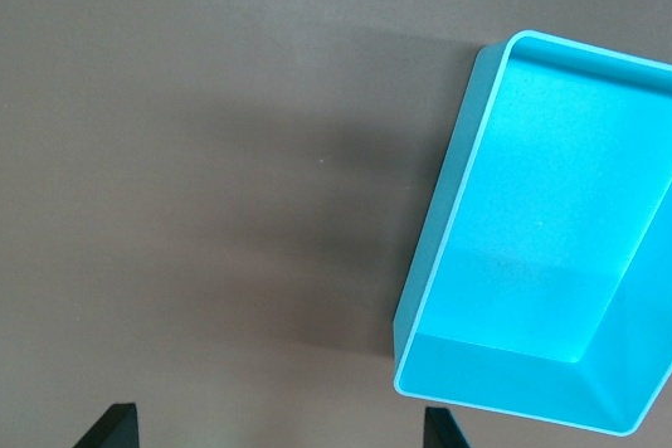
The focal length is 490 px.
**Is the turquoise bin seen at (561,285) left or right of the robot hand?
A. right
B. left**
A

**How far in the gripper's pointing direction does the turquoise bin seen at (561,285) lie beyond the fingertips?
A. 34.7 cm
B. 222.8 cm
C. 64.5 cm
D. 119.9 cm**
A

